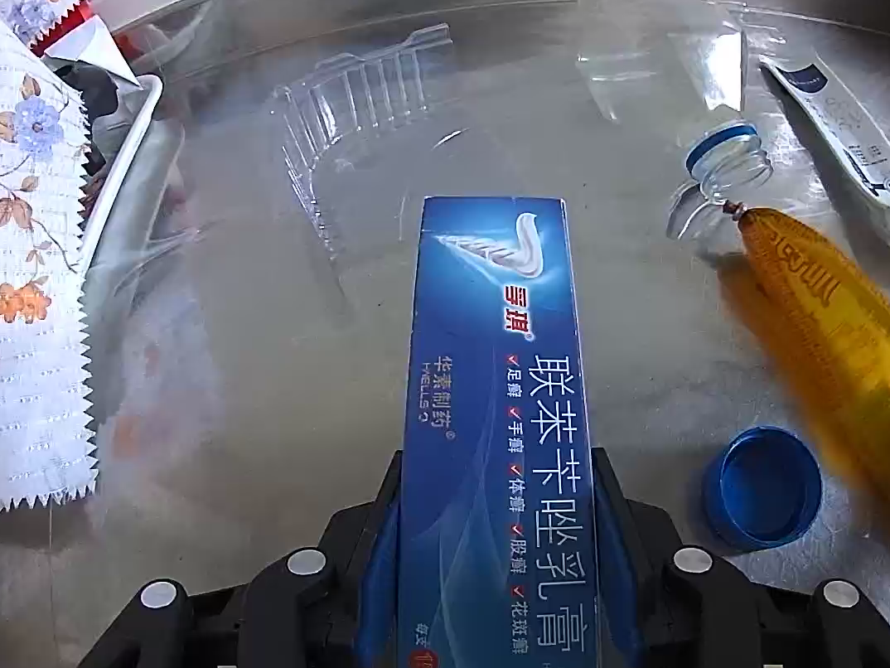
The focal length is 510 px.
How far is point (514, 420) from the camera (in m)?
0.106
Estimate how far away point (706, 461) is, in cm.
12.9
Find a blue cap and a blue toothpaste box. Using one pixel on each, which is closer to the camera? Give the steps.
Blue cap: pixel (763, 486), depth ≈ 11.7 cm
Blue toothpaste box: pixel (496, 543), depth ≈ 9.2 cm
Comparison: 9.2 < 11.7
Closer: blue toothpaste box
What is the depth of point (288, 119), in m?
0.163
